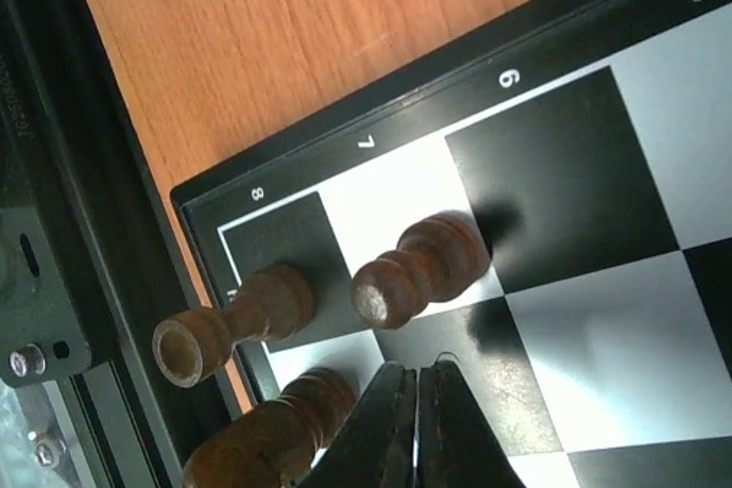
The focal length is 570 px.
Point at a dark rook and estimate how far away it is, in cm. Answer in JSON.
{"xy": [229, 325], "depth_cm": 11.1}
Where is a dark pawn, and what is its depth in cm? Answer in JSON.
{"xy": [415, 268], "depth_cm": 9.3}
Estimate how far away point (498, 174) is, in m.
0.102
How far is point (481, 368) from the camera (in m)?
0.111
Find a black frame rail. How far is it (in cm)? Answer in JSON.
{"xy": [47, 209], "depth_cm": 19.2}
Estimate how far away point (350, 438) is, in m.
0.066
